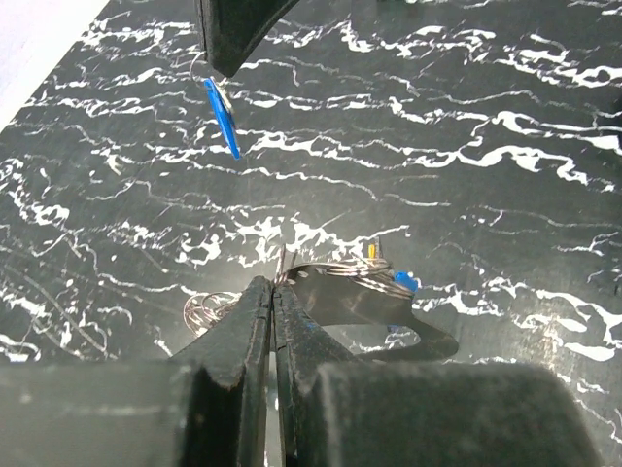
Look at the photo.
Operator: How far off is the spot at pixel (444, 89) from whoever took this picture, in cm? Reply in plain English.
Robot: I'd say 42.1 centimeters.
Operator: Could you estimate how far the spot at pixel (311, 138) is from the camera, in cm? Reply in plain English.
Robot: 42.1 centimeters or so.
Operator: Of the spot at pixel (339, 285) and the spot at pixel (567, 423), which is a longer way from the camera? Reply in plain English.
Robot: Farther: the spot at pixel (339, 285)
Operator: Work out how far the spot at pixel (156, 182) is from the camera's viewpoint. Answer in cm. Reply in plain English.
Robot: Roughly 43.0 centimeters from the viewpoint.
